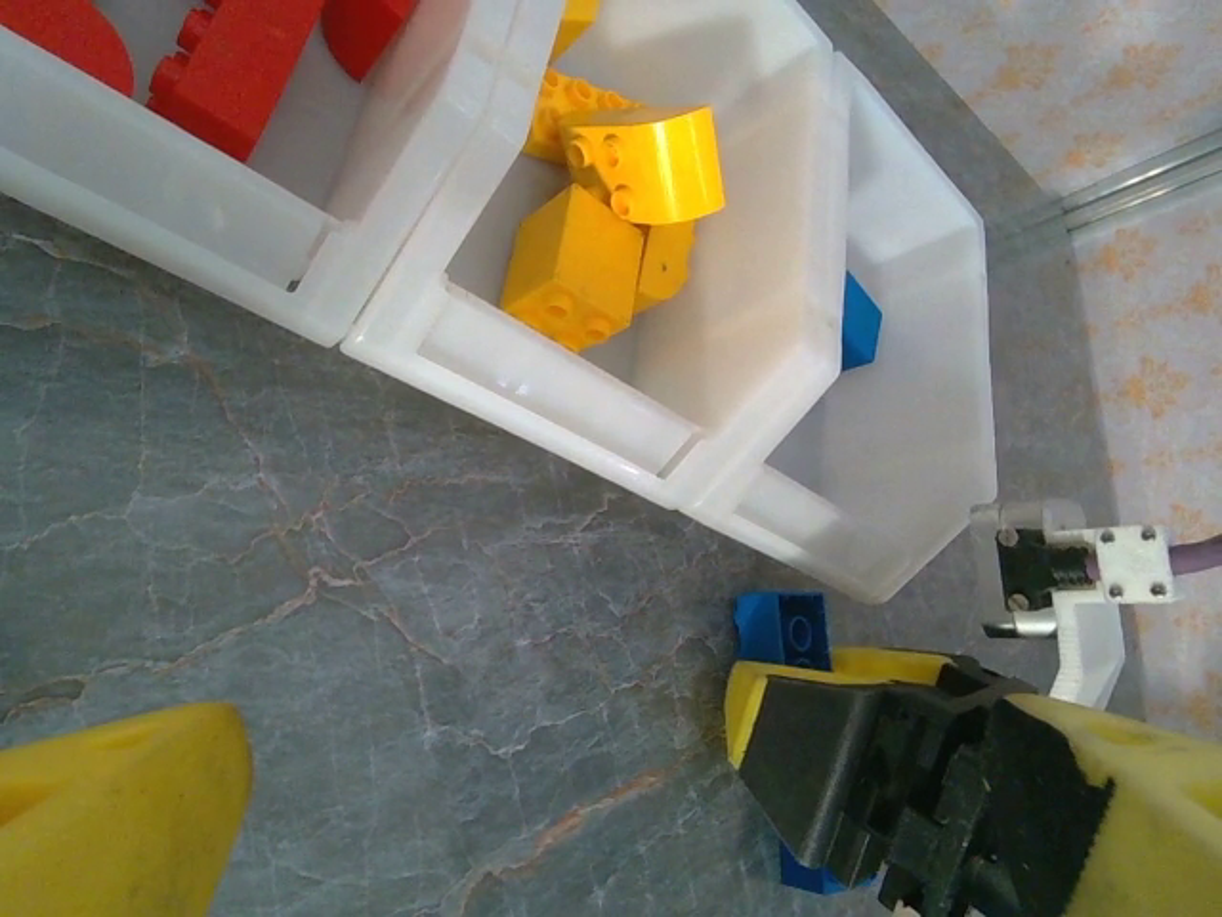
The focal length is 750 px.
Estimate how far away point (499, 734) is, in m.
0.221
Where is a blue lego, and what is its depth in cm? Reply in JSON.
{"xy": [863, 316], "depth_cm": 34.5}
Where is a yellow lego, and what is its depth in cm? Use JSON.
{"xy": [575, 266], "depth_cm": 23.2}
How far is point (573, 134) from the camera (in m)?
0.249
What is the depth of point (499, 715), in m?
0.222
